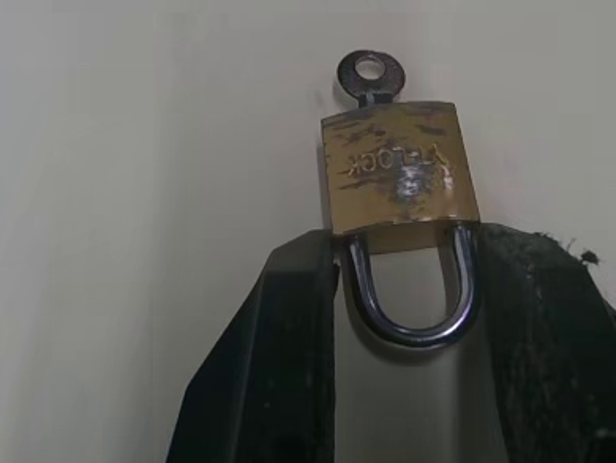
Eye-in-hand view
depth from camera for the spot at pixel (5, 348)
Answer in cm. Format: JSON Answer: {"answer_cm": 10.3}
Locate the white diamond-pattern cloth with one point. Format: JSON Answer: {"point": null}
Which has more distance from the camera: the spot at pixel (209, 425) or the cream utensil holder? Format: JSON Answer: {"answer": null}
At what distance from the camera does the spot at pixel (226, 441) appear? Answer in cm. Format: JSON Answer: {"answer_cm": 6.3}
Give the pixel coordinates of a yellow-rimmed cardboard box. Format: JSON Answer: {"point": null}
